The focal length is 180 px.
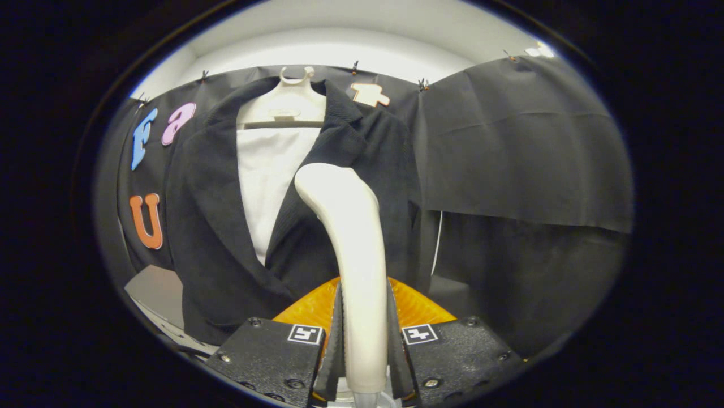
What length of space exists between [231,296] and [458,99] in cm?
96.3

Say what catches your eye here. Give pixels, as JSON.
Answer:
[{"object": "white garment steamer", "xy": [353, 249]}, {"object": "white hanger", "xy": [286, 105]}, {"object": "thin white cord", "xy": [438, 243]}, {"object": "black jacket", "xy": [209, 226]}]

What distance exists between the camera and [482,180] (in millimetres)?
532

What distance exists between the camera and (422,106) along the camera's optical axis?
76.8 centimetres

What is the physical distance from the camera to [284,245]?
0.19 meters

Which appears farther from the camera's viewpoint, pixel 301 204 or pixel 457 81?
pixel 457 81

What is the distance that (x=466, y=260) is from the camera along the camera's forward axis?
2.283 ft

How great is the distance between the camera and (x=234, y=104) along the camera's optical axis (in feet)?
0.55

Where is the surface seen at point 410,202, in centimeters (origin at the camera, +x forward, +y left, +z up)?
(25.1, -6.1, 0.7)

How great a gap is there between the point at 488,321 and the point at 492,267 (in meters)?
0.33

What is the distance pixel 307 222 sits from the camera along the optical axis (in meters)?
0.19

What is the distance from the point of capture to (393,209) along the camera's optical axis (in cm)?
23.4

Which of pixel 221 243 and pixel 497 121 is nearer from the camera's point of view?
pixel 221 243

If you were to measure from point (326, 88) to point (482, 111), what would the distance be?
594mm

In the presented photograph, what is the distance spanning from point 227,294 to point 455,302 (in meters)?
0.93

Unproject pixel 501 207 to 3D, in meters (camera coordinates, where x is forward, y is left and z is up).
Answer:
(0.468, -0.431, -0.003)

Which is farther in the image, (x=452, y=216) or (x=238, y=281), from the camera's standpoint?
(x=452, y=216)

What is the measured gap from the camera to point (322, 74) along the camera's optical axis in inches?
23.18
